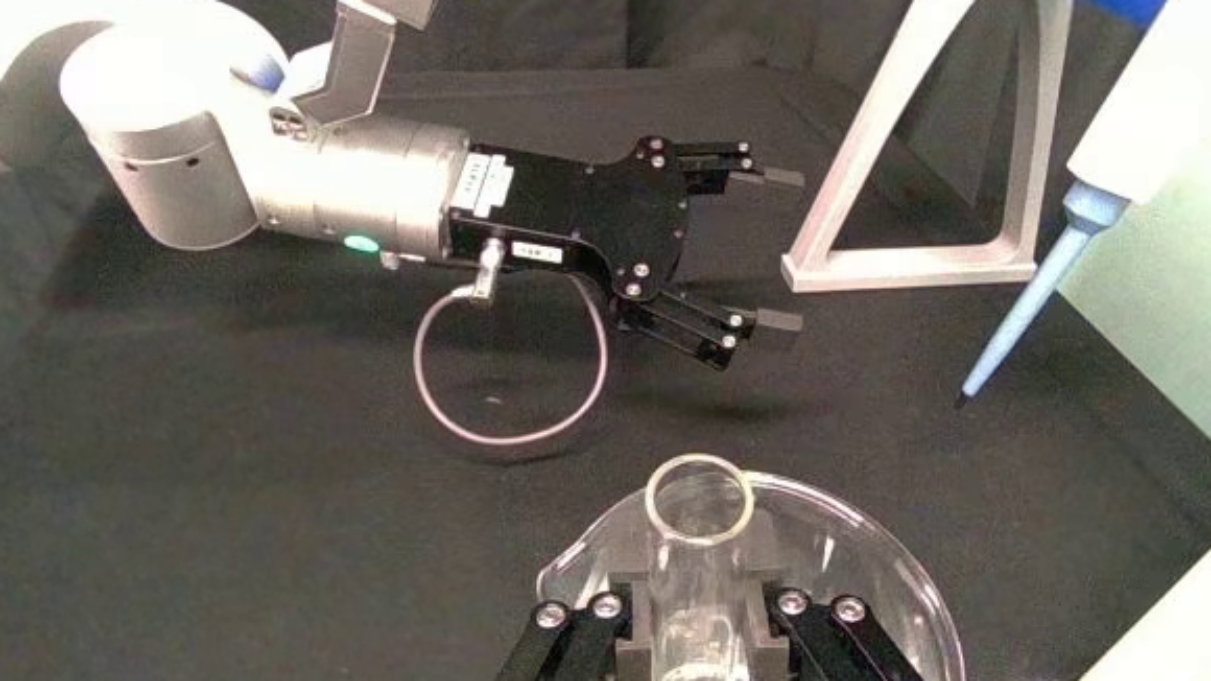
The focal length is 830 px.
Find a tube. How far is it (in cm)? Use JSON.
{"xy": [698, 496], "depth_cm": 15.0}
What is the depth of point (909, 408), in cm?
43.1
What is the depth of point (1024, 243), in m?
0.513
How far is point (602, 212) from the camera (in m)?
0.343
